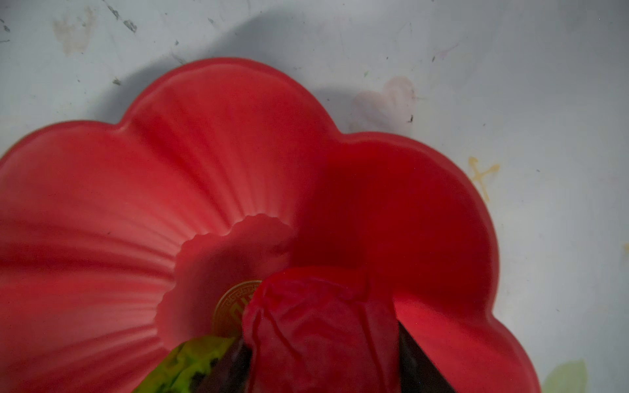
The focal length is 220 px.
[INFO] real distance the spot at pixel (141, 198) to the spot at pixel (532, 268) (cm): 23
[INFO] the spot at pixel (216, 13) camera depth (cm): 13
[INFO] distance from camera to the spot at pixel (481, 90) (cm): 13
